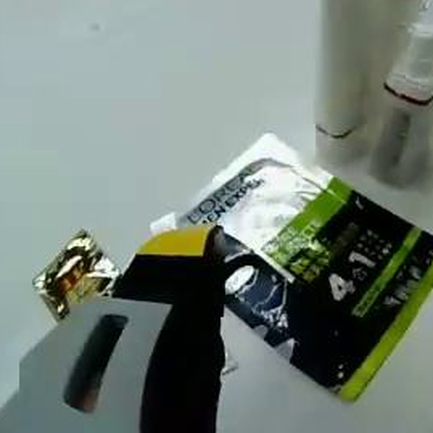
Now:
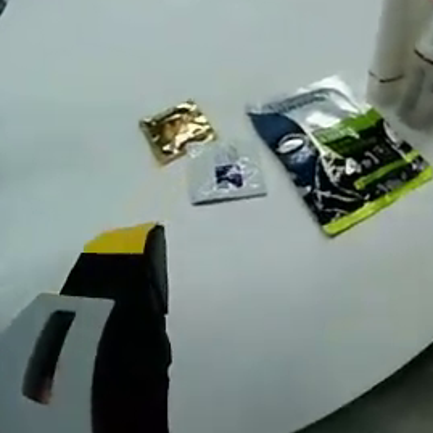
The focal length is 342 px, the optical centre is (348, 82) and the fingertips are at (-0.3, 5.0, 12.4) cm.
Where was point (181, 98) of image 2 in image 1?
[72, 235]
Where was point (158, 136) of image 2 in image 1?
[61, 302]
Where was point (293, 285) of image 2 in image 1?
out of view
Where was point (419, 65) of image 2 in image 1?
[395, 106]
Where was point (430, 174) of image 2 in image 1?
out of view
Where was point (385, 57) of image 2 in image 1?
[338, 101]
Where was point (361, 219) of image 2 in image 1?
[382, 360]
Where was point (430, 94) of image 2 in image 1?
[416, 138]
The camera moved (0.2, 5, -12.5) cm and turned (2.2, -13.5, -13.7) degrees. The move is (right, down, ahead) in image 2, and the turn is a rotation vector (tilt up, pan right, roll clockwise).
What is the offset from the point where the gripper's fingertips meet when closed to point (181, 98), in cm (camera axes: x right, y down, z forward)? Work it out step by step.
In image 1: (72, 235)
Lens distortion: too large to triangulate
Estimated depth ≈ 32.6 cm
Right of the camera ≈ -17.5 cm
Down from the camera ≈ 1.7 cm
Offset = (right, down, depth) − fingertips = (-17.5, 1.7, 32.6) − (-0.3, 5.0, 12.4) = (-17.2, -3.3, 20.2) cm
Between the fingers? no
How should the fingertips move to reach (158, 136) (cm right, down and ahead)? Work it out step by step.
In image 1: (61, 302)
Lens distortion: too large to triangulate
Estimated depth ≈ 28.3 cm
Right of the camera ≈ -17.9 cm
Down from the camera ≈ 5.0 cm
Offset = (right, down, depth) − fingertips = (-17.9, 5.0, 28.3) − (-0.3, 5.0, 12.4) = (-17.6, 0.0, 15.9) cm
Between the fingers? no
